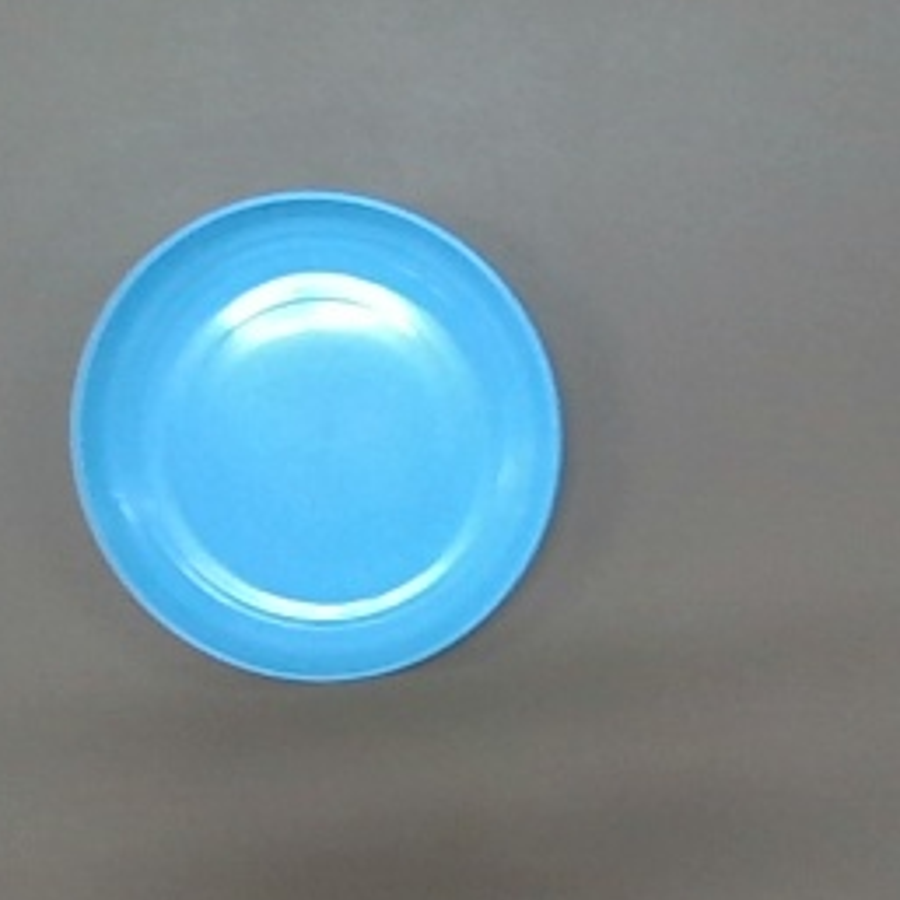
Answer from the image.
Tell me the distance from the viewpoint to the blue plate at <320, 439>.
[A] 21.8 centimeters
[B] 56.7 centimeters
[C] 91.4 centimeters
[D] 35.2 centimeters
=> [B] 56.7 centimeters
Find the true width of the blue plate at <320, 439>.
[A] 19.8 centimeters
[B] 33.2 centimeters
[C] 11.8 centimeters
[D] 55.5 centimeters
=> [A] 19.8 centimeters
